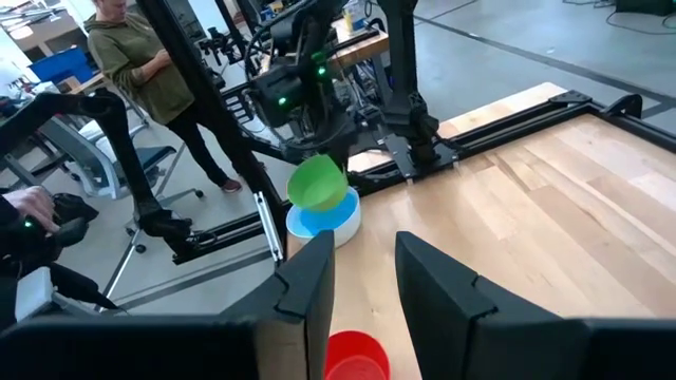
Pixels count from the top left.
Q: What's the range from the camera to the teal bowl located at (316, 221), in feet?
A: ~2.3 feet.
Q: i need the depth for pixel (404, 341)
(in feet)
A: ~1.6 feet.
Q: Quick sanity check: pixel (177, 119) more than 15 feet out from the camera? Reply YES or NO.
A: NO.
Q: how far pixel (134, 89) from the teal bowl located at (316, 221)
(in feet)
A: ~6.6 feet.
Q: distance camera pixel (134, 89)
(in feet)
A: ~7.0 feet.
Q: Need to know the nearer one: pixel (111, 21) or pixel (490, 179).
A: Pixel (490, 179).
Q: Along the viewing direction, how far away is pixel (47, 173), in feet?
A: ~11.0 feet.
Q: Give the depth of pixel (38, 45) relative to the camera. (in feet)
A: ~13.6 feet.
